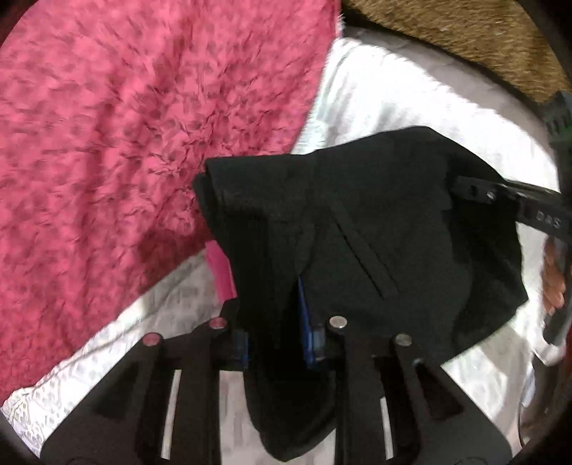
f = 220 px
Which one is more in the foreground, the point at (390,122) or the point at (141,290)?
The point at (141,290) is closest.
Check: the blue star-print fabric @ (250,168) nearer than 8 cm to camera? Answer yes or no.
I can't spot any blue star-print fabric.
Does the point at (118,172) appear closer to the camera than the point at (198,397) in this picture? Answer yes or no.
no
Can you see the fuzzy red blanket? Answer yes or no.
yes
